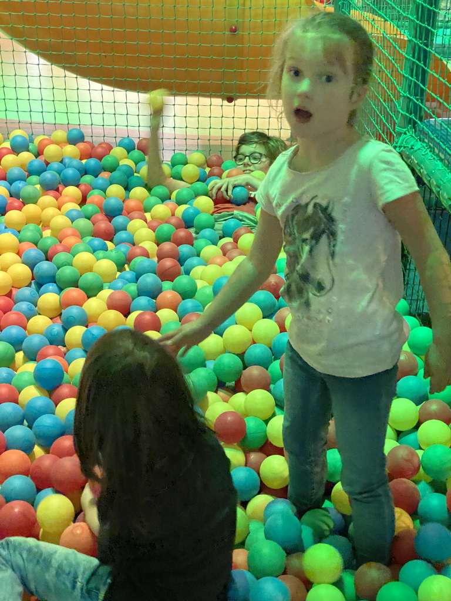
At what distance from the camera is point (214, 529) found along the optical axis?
3.04ft

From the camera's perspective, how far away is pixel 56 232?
7.62 ft

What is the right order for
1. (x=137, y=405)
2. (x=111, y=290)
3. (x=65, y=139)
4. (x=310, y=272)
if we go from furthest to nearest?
1. (x=65, y=139)
2. (x=111, y=290)
3. (x=310, y=272)
4. (x=137, y=405)

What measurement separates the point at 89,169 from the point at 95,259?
72cm

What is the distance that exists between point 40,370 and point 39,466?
29cm

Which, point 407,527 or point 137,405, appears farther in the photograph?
point 407,527

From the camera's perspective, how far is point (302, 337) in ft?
3.43

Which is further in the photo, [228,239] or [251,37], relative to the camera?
[251,37]

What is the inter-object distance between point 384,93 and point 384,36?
256 millimetres

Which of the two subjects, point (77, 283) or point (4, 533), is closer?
point (4, 533)

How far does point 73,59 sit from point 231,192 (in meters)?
1.48

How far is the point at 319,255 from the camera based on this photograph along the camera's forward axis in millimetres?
977

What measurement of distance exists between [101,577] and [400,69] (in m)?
1.75

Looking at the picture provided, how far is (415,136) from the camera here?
1854mm

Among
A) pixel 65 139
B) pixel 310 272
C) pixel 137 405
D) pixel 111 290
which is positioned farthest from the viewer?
pixel 65 139

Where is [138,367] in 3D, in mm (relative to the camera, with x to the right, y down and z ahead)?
(-114, 88, 840)

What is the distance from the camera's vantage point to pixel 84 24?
324 centimetres

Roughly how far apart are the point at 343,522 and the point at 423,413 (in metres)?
0.36

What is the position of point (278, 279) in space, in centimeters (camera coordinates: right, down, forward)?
(16, -6, 194)

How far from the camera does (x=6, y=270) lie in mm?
2109

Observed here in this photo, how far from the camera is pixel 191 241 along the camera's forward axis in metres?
2.27

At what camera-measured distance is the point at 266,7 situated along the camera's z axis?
3.07 meters

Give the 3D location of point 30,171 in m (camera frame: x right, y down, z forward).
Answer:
(-0.82, -0.54, 2.67)
